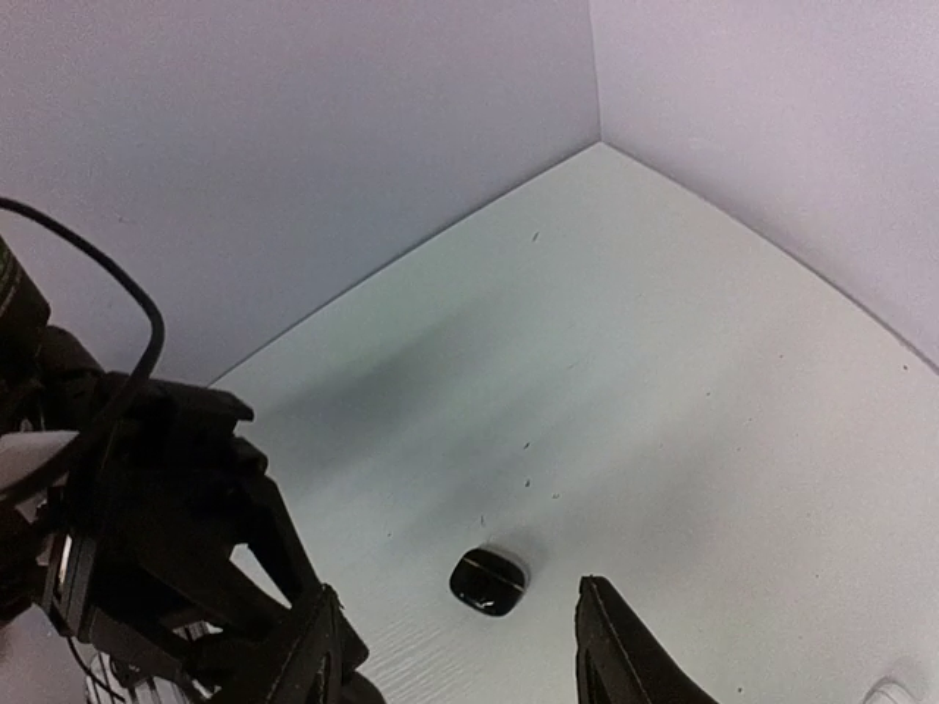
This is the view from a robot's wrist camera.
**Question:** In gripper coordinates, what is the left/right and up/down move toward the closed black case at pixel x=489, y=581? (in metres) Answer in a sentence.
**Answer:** Go 0.025 m right and 0.216 m down.

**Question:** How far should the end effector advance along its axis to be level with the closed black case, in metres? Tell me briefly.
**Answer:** 0.174 m or so.

